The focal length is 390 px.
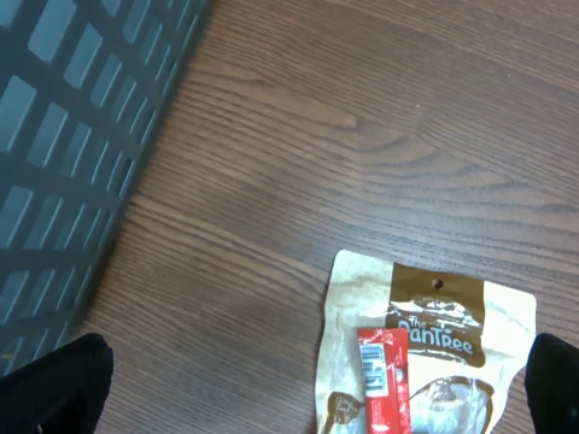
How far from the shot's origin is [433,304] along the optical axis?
0.896 ft

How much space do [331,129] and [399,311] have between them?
0.483 ft

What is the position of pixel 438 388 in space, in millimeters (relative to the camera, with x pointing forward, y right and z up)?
(257, 101, -116)

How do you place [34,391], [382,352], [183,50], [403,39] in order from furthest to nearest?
[403,39], [183,50], [382,352], [34,391]

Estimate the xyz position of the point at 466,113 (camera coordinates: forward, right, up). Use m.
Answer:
(0.306, 0.142, 0.083)

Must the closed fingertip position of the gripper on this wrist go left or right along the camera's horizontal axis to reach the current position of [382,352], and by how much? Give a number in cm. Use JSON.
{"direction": "right", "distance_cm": 5.7}

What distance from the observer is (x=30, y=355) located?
9.02 inches

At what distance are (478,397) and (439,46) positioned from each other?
10.63 inches

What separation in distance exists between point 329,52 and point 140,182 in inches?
7.15

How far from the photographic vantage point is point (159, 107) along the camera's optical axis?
0.932ft

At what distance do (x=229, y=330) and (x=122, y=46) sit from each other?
196 mm

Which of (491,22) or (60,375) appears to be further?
(491,22)

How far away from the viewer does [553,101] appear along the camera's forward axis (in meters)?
0.306

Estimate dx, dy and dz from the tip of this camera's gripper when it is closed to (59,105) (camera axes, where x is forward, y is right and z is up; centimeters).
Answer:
(7.8, -10.3, 8.2)

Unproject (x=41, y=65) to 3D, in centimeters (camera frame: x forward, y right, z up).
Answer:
(15.4, -9.4, 5.8)

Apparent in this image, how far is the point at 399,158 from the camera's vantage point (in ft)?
0.994

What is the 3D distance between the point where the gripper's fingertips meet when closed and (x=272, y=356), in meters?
0.205

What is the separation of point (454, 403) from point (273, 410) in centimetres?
12.7

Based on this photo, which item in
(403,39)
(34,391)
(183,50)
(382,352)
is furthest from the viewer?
(403,39)

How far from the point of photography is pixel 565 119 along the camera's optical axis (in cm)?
30.3

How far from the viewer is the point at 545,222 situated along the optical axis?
29.4 centimetres

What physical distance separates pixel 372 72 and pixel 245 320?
0.218 metres

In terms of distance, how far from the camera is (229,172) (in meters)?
0.305

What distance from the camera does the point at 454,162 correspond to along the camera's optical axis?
0.302 m

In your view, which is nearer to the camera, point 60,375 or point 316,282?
point 60,375

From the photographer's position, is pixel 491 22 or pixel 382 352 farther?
pixel 491 22

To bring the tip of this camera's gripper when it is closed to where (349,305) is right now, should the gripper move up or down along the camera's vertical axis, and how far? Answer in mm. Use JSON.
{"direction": "down", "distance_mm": 29}
